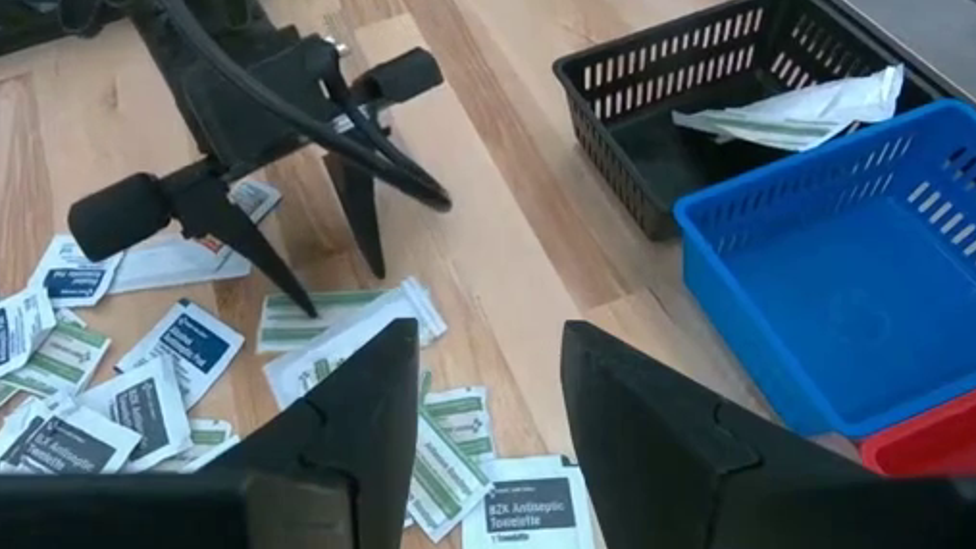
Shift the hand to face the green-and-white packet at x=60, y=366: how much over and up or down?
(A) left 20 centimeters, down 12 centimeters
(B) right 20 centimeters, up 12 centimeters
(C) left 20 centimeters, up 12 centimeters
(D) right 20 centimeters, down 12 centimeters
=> (A) left 20 centimeters, down 12 centimeters
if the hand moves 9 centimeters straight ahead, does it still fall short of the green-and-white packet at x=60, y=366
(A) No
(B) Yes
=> (B) Yes
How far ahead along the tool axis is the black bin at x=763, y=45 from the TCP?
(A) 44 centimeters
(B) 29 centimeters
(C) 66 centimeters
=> (B) 29 centimeters
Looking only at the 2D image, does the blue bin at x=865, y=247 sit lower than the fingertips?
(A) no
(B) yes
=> (A) no
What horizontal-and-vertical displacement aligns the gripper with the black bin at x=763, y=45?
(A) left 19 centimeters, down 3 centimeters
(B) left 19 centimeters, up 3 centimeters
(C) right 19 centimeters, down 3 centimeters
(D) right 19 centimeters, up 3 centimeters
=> (D) right 19 centimeters, up 3 centimeters
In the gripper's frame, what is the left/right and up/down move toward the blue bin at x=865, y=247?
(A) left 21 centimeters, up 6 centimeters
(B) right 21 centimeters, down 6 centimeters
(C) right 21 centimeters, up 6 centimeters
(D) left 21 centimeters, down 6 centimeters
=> (B) right 21 centimeters, down 6 centimeters
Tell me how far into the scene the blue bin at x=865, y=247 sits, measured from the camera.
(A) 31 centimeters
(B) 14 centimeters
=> (A) 31 centimeters
